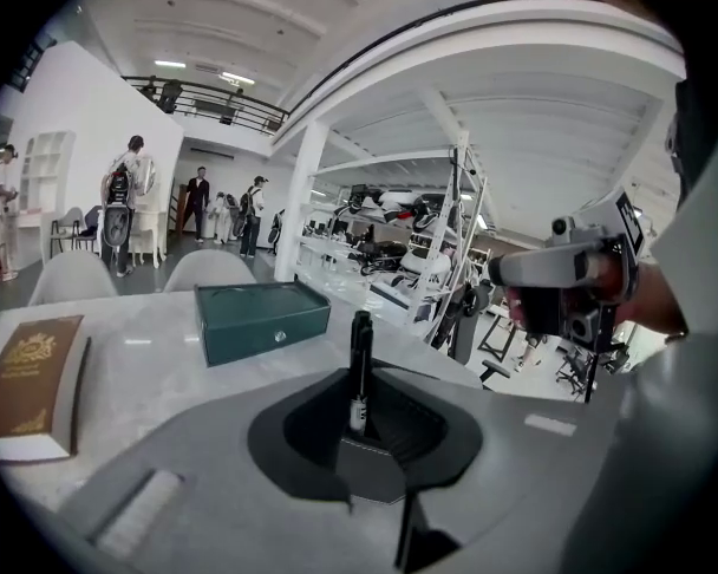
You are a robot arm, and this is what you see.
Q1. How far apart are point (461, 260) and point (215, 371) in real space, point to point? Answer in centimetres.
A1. That's roughly 157 cm.

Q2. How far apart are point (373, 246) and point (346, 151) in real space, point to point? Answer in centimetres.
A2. That's roughly 283 cm.

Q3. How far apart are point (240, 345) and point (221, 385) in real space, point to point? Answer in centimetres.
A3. That's roughly 7 cm.

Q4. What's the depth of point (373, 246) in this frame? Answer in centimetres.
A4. 135 cm from the camera.

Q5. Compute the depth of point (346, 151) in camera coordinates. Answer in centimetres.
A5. About 295 cm.

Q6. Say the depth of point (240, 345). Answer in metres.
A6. About 0.26 m.

